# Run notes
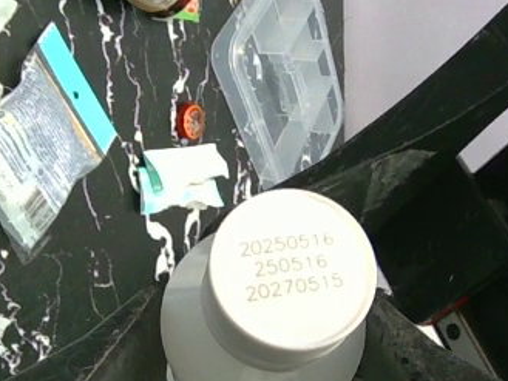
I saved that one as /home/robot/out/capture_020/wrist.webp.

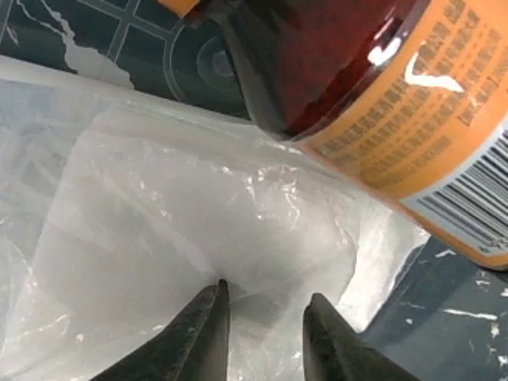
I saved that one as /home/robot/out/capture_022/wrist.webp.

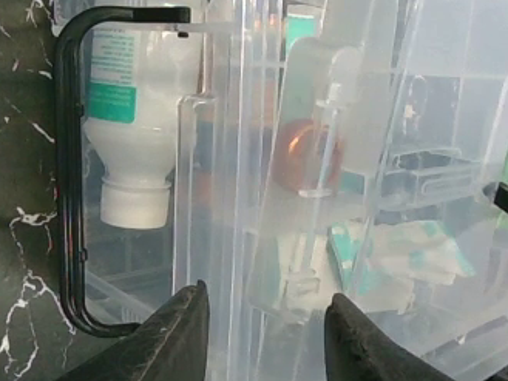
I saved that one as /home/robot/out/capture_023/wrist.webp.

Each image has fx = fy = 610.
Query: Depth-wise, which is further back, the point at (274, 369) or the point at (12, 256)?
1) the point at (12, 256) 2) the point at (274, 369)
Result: 1
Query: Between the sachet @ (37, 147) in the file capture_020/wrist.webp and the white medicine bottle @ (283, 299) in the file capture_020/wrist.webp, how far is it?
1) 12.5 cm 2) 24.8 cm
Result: 2
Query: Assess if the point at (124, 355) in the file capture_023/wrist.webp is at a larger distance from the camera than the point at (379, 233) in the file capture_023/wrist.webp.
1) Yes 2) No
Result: 2
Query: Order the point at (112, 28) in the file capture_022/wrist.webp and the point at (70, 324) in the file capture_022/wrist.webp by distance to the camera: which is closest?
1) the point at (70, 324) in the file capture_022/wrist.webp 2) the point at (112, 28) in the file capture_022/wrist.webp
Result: 2
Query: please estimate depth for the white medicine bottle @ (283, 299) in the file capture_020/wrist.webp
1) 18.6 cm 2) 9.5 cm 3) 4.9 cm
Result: 2
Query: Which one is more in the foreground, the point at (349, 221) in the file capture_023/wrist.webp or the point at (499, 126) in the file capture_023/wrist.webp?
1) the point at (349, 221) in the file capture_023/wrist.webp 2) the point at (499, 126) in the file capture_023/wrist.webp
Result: 1
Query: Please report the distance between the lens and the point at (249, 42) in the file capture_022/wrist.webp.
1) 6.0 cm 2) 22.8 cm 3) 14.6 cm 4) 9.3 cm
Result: 4
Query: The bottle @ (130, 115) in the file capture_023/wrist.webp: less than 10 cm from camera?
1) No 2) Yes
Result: 1
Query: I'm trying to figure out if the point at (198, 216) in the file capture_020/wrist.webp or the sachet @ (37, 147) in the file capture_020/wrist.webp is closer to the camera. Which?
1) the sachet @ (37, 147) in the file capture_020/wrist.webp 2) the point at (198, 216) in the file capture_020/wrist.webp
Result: 1
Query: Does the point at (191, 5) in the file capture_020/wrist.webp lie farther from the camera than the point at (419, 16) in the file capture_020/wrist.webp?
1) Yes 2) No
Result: 2
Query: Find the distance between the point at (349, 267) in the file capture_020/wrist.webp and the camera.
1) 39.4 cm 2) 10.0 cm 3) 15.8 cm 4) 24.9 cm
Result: 2
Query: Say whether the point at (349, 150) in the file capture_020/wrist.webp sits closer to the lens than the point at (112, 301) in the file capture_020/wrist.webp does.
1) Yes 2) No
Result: 1
